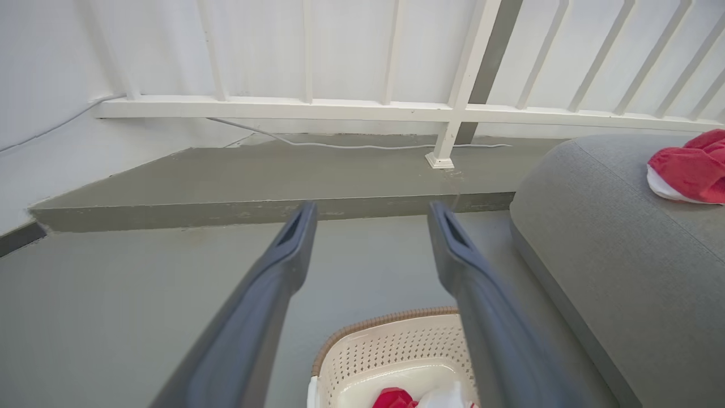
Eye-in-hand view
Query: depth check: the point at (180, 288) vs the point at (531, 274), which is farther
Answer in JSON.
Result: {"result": "point at (531, 274)"}
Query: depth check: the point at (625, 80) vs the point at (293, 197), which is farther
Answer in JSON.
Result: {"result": "point at (625, 80)"}
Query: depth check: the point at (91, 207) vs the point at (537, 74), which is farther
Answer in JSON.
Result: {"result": "point at (537, 74)"}
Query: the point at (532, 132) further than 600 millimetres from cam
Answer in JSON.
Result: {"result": true}
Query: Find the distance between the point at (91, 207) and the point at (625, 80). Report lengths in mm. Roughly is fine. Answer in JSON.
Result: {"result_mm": 1692}
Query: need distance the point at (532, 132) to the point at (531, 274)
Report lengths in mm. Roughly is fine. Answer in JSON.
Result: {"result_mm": 673}
